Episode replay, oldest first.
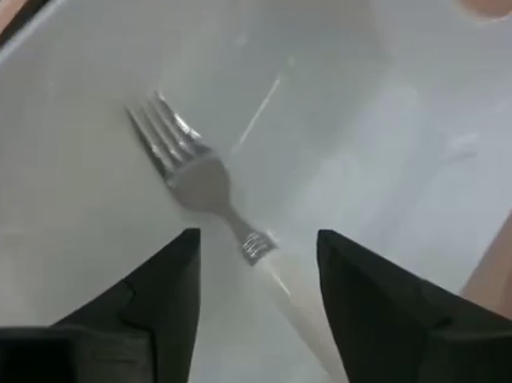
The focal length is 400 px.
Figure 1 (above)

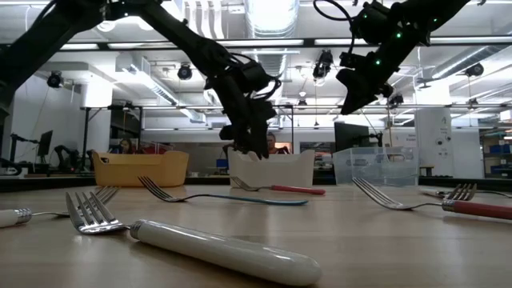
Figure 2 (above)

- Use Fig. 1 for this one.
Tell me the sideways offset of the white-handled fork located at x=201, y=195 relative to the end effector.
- 2.0 cm to the left.
